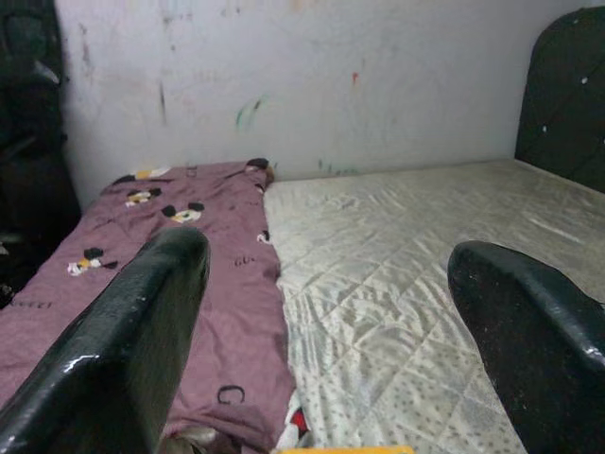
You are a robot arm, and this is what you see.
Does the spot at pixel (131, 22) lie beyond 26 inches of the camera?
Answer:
yep
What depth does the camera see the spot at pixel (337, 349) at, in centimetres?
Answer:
roughly 66.2 centimetres
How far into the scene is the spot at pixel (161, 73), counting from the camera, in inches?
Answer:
roughly 51.7 inches
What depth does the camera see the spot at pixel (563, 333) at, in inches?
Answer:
roughly 2.4 inches
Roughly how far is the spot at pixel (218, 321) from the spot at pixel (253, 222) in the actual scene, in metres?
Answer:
roughly 0.445 metres
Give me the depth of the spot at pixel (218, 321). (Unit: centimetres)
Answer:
roughly 70.3 centimetres
